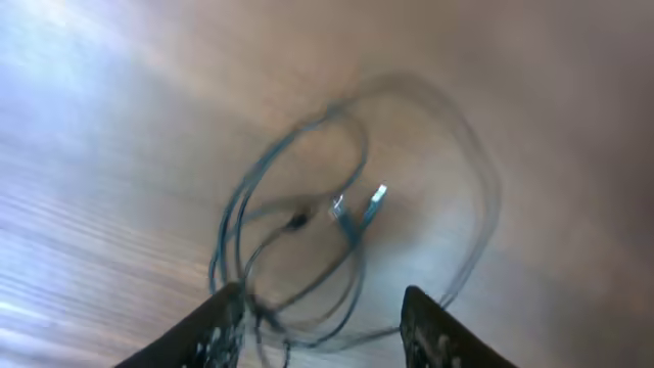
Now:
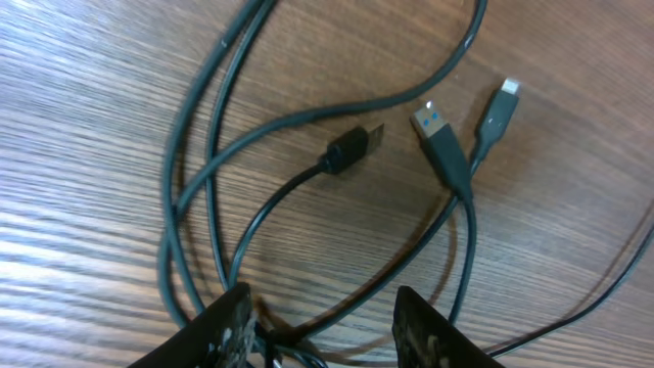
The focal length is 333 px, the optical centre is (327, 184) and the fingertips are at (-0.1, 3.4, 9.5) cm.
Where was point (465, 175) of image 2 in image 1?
[357, 235]
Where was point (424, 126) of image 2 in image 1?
[337, 210]
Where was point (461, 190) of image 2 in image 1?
[355, 242]
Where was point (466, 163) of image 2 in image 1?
[357, 229]
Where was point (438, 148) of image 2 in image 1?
[343, 221]
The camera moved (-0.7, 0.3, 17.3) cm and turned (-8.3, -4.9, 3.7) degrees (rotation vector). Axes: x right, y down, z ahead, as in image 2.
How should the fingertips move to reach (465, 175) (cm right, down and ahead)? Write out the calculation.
In image 1: (357, 235)
Lens distortion: small
Without the rotation = (357, 235) rotated by (8.3, 4.9, -3.7) degrees = (387, 184)
Disparity in x = 387 - 465 = -78 px
Pixels from centre = 387 - 327 = 60 px
Depth = (focal length · move right - pixels from centre · move ahead) / disparity = (333 · (-0.7) - 60 · 17.3) / (-78) = (-233.1 - 1038) / (-78) = -1271.1 / (-78) = 16.3 cm
Right of the camera = (x - centre x) · depth / focal length = (465 - 327) · 16.3 / 333 = 6.8 cm
Down from the camera = (y - centre y) · depth / focal length = (175 - 184) · 16.3 / 333 = -0.4 cm
Offset = (right, down, depth) - fingertips = (6.8, -0.4, 16.3) - (-0.1, 3.4, 9.5) = (6.9, -3.8, 6.8) cm
Between the fingers? no
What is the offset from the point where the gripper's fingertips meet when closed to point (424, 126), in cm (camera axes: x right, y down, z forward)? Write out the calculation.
In image 1: (337, 210)
Lens distortion: small
Without the rotation = (337, 210) rotated by (8.3, 4.9, -3.7) degrees = (366, 160)
Disparity in x = 366 - 424 = -58 px
Pixels from centre = 366 - 327 = 39 px
Depth = (focal length · move right - pixels from centre · move ahead) / disparity = (333 · (-0.7) - 39 · 17.3) / (-58) = (-233.1 - 674.7) / (-58) = -907.8 / (-58) = 15.7 cm
Right of the camera = (x - centre x) · depth / focal length = (424 - 327) · 15.7 / 333 = 4.6 cm
Down from the camera = (y - centre y) · depth / focal length = (126 - 184) · 15.7 / 333 = -2.7 cm
Offset = (right, down, depth) - fingertips = (4.6, -2.7, 15.7) - (-0.1, 3.4, 9.5) = (4.7, -6.1, 6.2) cm
Between the fingers? no
